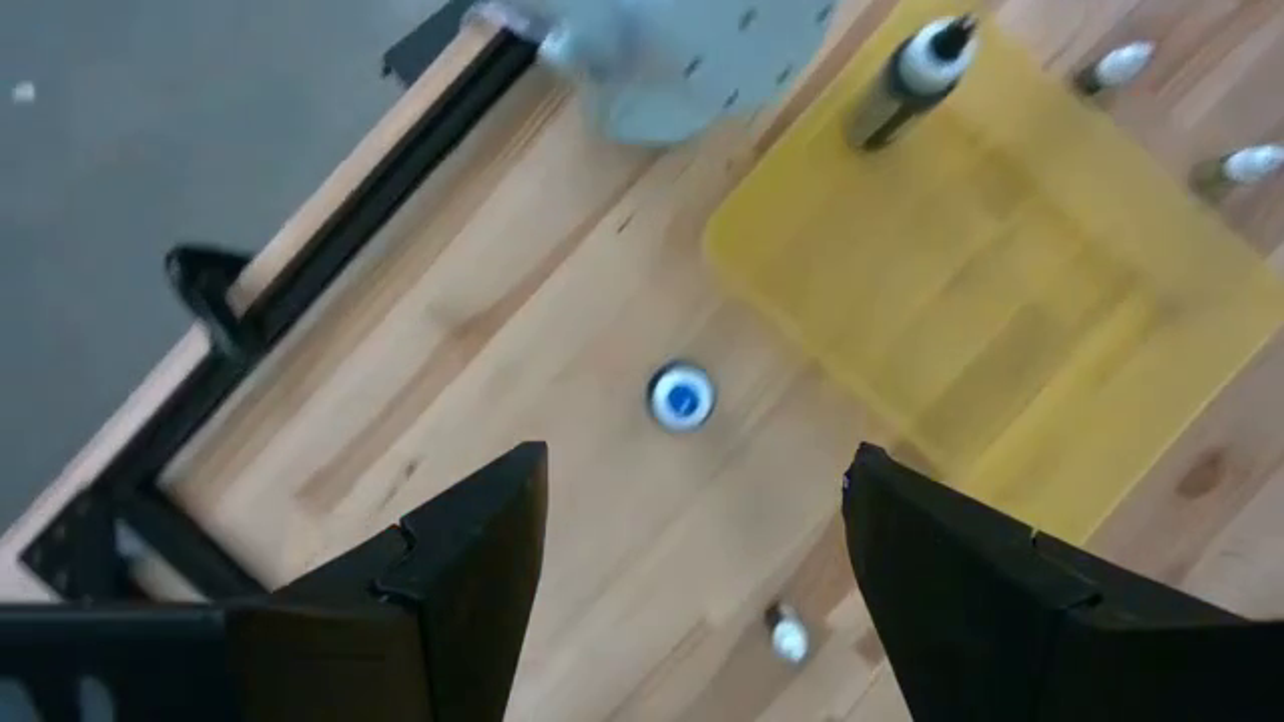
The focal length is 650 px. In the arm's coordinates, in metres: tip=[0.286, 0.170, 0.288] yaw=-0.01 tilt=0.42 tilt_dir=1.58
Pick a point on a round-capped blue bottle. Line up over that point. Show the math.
Round-capped blue bottle: pixel (683, 394)
Going straight down, the gripper lands at: (670, 431)
Offset right in the picture ≈ 0.008 m
Offset up in the picture ≈ 0.022 m
Picture right, in the arm's axes = (cos(yaw), sin(yaw)) = (cos(-0.01), sin(-0.01)) = (1.000, -0.010)
Picture up, in the arm's axes = (-sin(yaw), cos(yaw)) = (0.010, 1.000)
Move = offset right · picture right + offset up · picture up = 0.008 · (1.000, -0.010) + 0.022 · (0.010, 1.000) = (0.008, 0.022) m
New position = tip + move = (0.286, 0.170) + (0.008, 0.022) = (0.294, 0.192) m
Length of the move = √(0.008² + 0.022²) = 0.023 m
Lined up already (within 0.02 m)? 0.023 ≥ 0.02, so no
